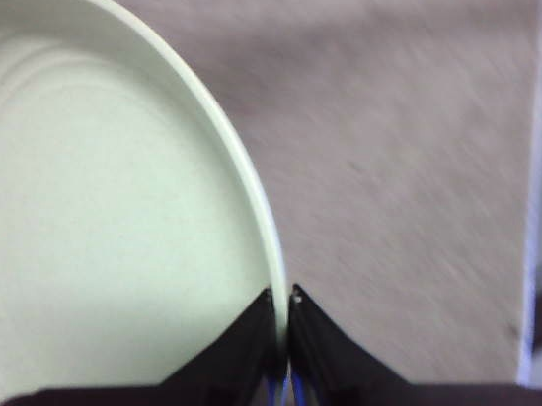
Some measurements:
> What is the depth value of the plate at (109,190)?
16.4 centimetres
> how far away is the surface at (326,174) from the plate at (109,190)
23.2 centimetres
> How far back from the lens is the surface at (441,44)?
43.3 centimetres
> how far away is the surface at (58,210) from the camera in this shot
17.5 centimetres
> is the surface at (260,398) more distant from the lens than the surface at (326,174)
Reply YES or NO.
NO
